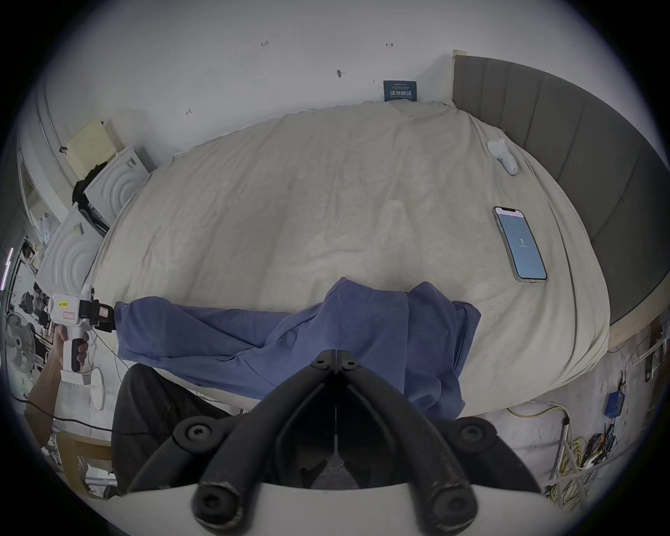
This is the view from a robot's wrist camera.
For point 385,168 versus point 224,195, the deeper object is point 224,195.
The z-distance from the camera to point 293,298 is 25 centimeters.
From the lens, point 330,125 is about 55 centimeters away.
